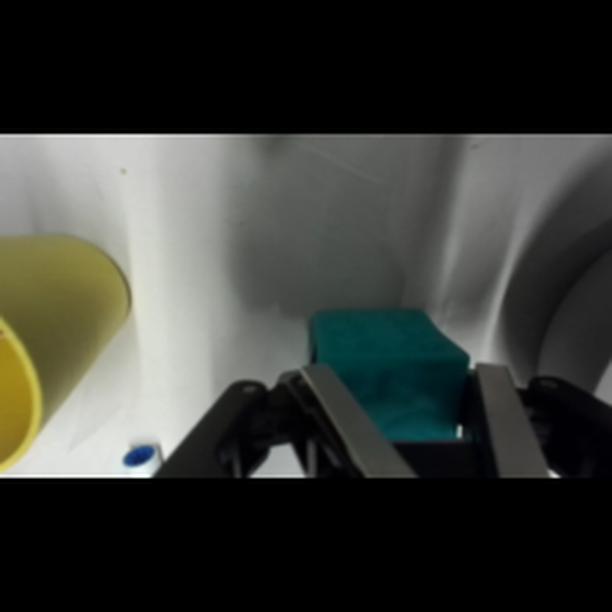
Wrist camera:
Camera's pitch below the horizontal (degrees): 71
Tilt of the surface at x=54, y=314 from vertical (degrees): 8
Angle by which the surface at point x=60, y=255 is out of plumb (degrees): 7
